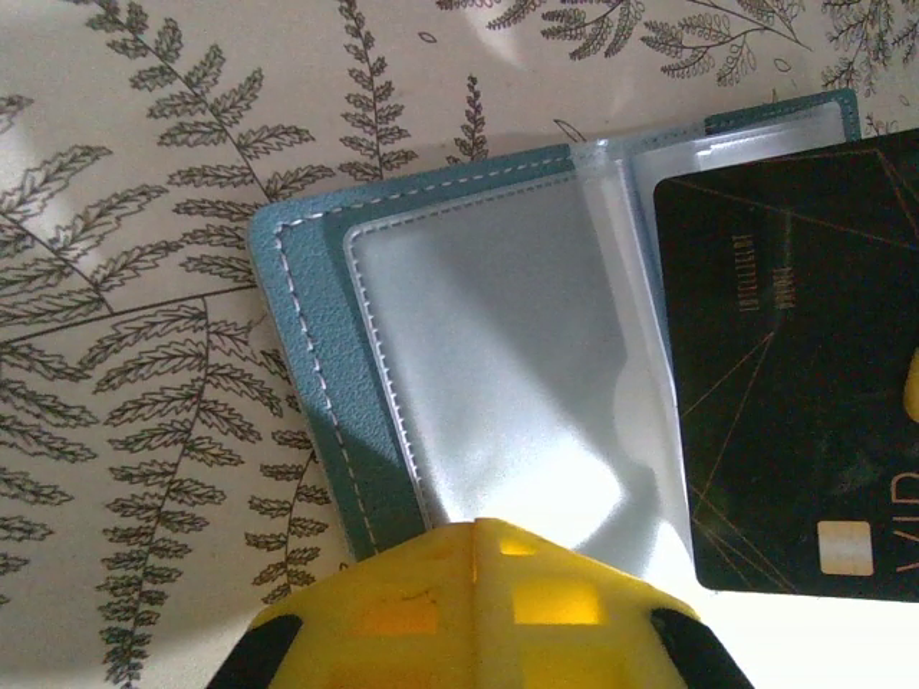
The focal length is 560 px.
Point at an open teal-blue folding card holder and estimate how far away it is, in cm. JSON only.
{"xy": [308, 330], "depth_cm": 8.2}
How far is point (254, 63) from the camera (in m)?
0.083
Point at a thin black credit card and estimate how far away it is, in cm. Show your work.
Position in the image: (789, 375)
Opposite edges: (786, 155), (786, 593)
Size in the image = 593 - 155 = 438 px
Physical size ≈ 8.4 cm
Distance = focal length × physical size / size in the image = 560 × 8.4 / 438 = 10.7 cm
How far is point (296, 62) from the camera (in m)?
0.086
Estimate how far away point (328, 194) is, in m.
0.084
